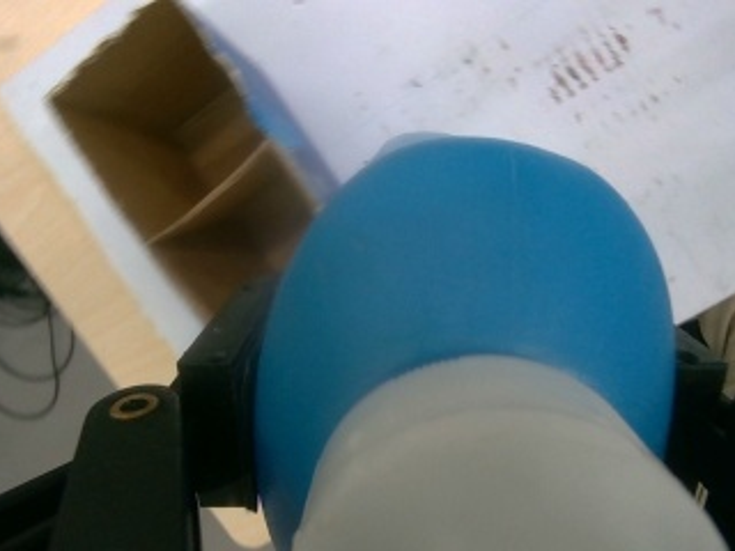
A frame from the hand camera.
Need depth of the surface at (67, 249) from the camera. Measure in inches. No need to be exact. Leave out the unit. 19
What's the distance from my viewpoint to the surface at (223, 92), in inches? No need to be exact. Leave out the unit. 17
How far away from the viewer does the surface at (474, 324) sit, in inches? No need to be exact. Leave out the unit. 3
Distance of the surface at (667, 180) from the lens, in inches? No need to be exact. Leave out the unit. 17
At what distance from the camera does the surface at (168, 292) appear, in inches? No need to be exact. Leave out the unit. 19
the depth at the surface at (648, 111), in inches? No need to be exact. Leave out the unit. 16
